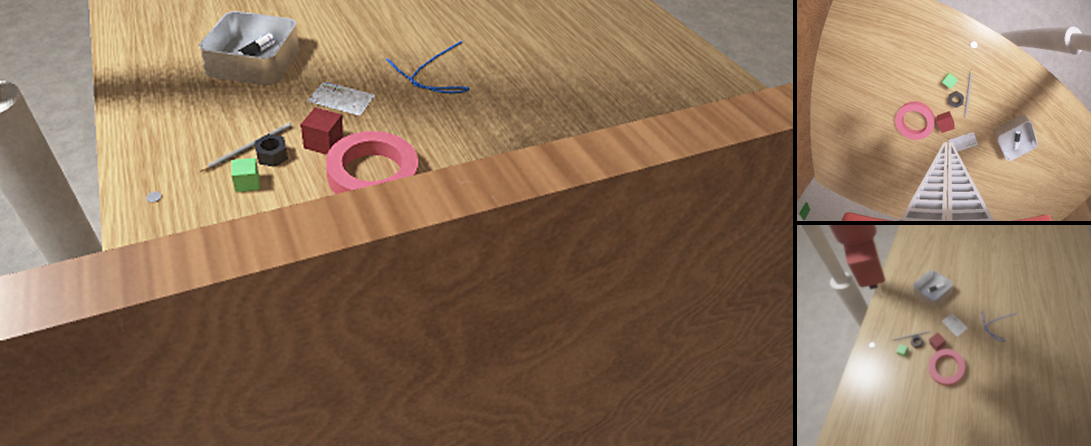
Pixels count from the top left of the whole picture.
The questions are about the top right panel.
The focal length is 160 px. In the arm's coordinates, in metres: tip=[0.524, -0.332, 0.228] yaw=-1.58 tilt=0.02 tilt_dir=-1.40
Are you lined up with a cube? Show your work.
Cube: pixel (949, 80)
Going straight down, the gripper lands at: (946, 82)
Error right in the picture ≈ 0.007 m
Error up in the picture ≈ 0.006 m
Picture right, in the arm's axes = (cos(yaw), sin(yaw)) = (cos(-1.58), sin(-1.58)) = (-0.009, -1.000)
Picture up, in the arm's axes = (-sin(yaw), cos(yaw)) = (1.000, -0.009)
Move = error right * picture right + error up * picture up = 0.007 * (-0.009, -1.000) + 0.006 * (1.000, -0.009) = (0.006, -0.007) m
Goal = tip + move = (0.524, -0.332) + (0.006, -0.007) = (0.530, -0.339) m
Length of the move = sqrt(0.006^2 + (-0.007)^2) = 0.009 m
Lined up (within 0.02 m)? 0.009 < 0.02, so yes
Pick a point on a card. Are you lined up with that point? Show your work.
Card: pixel (964, 141)
Going straight down, the gripper lands at: (946, 82)
Error right in the picture ≈ 0.058 m
Error up in the picture ≈ -0.197 m
Picture right, in the arm's axes = (cos(yaw), sin(yaw)) = (cos(-1.58), sin(-1.58)) = (-0.009, -1.000)
Picture up, in the arm's axes = (-sin(yaw), cos(yaw)) = (1.000, -0.009)
Move = error right * picture right + error up * picture up = 0.058 * (-0.009, -1.000) + (-0.197) * (1.000, -0.009) = (-0.198, -0.056) m
Goal = tip + move = (0.524, -0.332) + (-0.198, -0.056) = (0.326, -0.388) m
Length of the move = sqrt((-0.198)^2 + (-0.056)^2) = 0.206 m
Lined up (within 0.02 m)? 0.206 >= 0.02, so no
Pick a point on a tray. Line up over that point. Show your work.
Tray: pixel (1009, 137)
Going straight down, the gripper lands at: (946, 82)
Error right in the picture ≈ 0.211 m
Error up in the picture ≈ -0.182 m
Picture right, in the arm's axes = (cos(yaw), sin(yaw)) = (cos(-1.58), sin(-1.58)) = (-0.009, -1.000)
Picture up, in the arm's axes = (-sin(yaw), cos(yaw)) = (1.000, -0.009)
Move = error right * picture right + error up * picture up = 0.211 * (-0.009, -1.000) + (-0.182) * (1.000, -0.009) = (-0.184, -0.209) m
Goal = tip + move = (0.524, -0.332) + (-0.184, -0.209) = (0.340, -0.541) m
Length of the move = sqrt((-0.184)^2 + (-0.209)^2) = 0.278 m
Lined up before moving (within 0.02 m)? 0.278 >= 0.02, so no
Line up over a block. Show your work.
Block: pixel (945, 122)
Going straight down, the gripper lands at: (946, 82)
Error right in the picture ≈ -0.004 m
Error up in the picture ≈ -0.109 m
Picture right, in the arm's axes = (cos(yaw), sin(yaw)) = (cos(-1.58), sin(-1.58)) = (-0.009, -1.000)
Picture up, in the arm's axes = (-sin(yaw), cos(yaw)) = (1.000, -0.009)
Move = error right * picture right + error up * picture up = -0.004 * (-0.009, -1.000) + (-0.109) * (1.000, -0.009) = (-0.109, 0.005) m
Goal = tip + move = (0.524, -0.332) + (-0.109, 0.005) = (0.415, -0.327) m
Length of the move = sqrt((-0.109)^2 + 0.005^2) = 0.109 m
Lined up before moving (within 0.02 m)? 0.109 >= 0.02, so no
